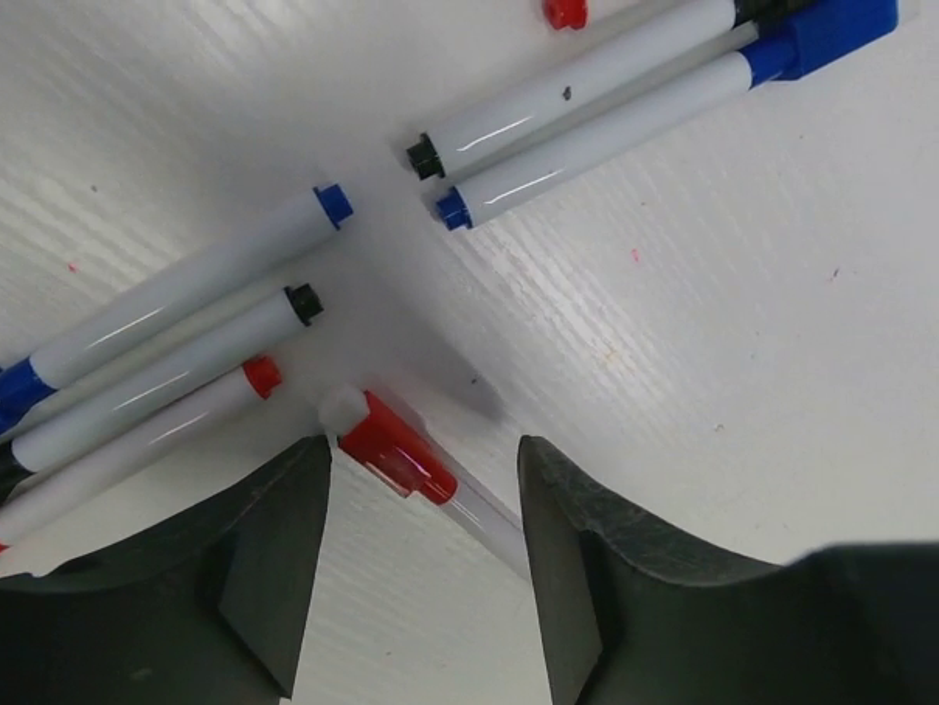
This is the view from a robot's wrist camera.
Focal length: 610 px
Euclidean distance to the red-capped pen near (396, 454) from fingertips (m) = 0.007
